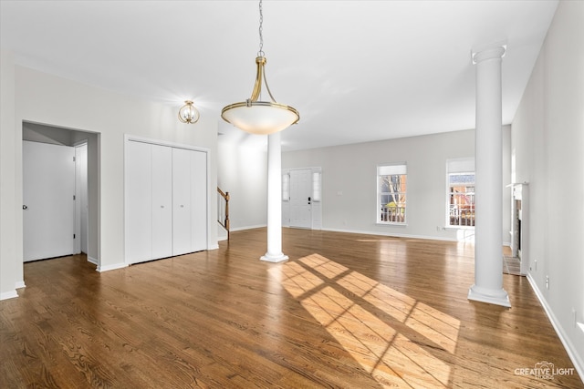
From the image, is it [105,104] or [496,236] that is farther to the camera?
[105,104]

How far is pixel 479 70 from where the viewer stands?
3.21 meters

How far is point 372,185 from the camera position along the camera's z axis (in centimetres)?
853

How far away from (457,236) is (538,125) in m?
4.51

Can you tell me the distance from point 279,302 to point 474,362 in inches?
70.5

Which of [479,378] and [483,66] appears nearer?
[479,378]

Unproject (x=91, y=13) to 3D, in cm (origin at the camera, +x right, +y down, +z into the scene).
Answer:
(-183, -166, 262)

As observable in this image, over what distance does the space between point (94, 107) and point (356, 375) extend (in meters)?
4.87

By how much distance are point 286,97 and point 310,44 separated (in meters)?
1.66

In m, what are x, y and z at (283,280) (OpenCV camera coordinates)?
(-0.12, 1.18, 3.96)

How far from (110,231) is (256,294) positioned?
275 centimetres

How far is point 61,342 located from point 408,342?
275 cm

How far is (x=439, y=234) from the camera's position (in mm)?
7488

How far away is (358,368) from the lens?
1931 mm

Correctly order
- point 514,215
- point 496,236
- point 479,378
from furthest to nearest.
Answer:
point 514,215 → point 496,236 → point 479,378

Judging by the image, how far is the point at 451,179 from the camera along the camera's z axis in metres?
7.41

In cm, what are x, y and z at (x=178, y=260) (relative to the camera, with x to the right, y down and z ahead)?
(-204, 118, 515)

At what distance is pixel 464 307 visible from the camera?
2.97m

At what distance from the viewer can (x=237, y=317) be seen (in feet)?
9.01

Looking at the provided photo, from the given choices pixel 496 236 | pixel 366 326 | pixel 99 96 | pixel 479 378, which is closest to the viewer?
pixel 479 378

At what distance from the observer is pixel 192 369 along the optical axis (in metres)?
1.93

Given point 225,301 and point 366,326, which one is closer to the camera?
point 366,326

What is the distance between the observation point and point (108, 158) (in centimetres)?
448
